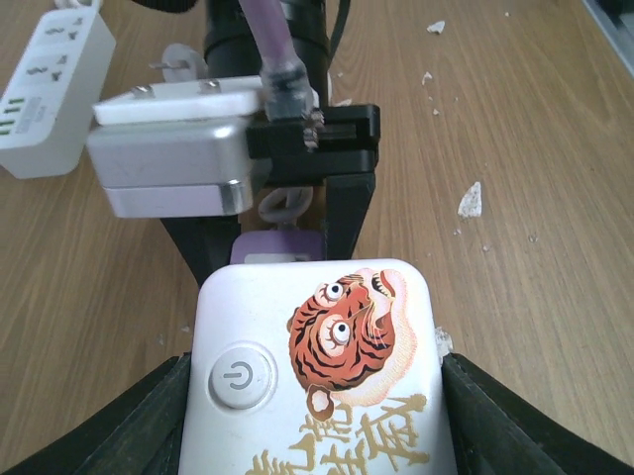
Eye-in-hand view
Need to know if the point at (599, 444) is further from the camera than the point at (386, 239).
No.
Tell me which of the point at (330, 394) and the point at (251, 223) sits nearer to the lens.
point at (330, 394)
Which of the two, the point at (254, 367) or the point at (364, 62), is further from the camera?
point at (364, 62)
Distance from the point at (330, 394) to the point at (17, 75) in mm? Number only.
348
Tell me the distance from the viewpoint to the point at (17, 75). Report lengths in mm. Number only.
291
